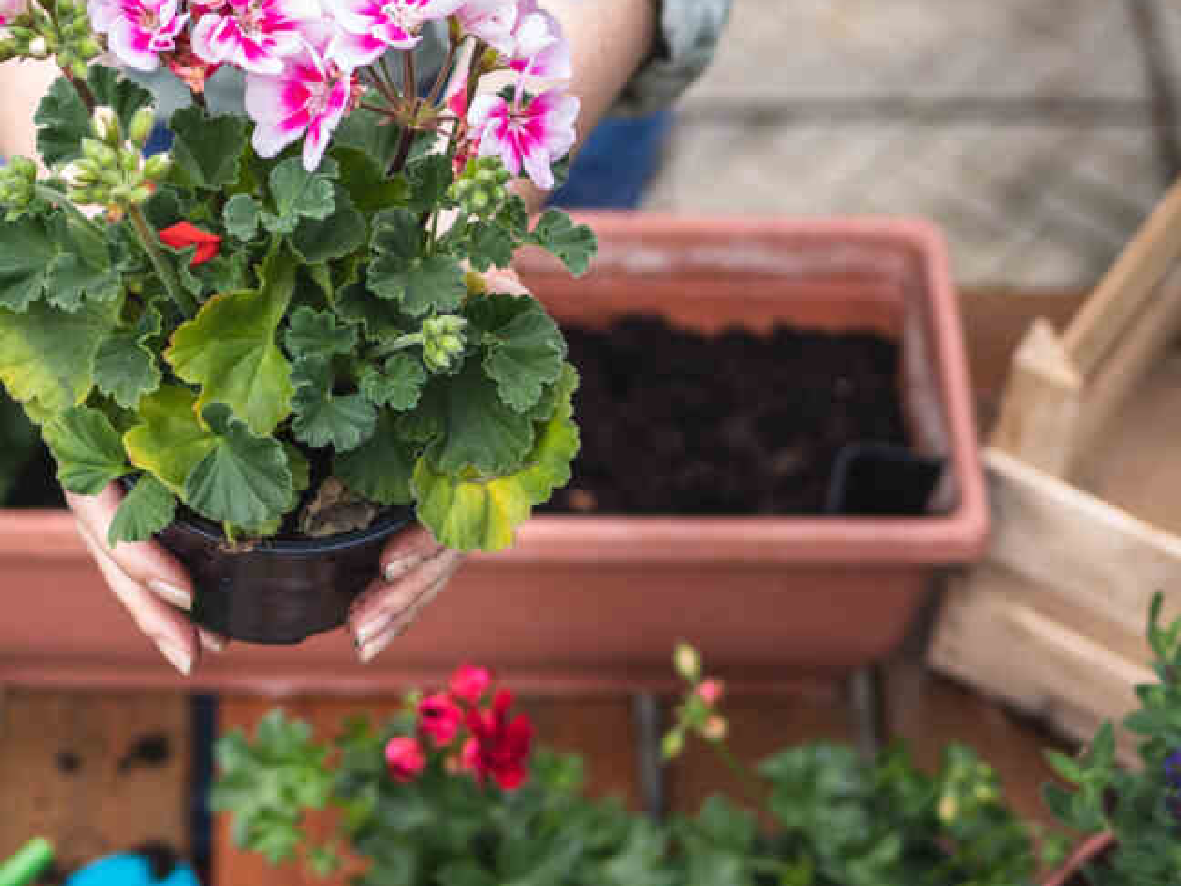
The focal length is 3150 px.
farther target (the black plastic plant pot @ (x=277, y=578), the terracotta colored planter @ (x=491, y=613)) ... terracotta colored planter
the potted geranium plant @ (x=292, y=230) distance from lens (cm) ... 107.3
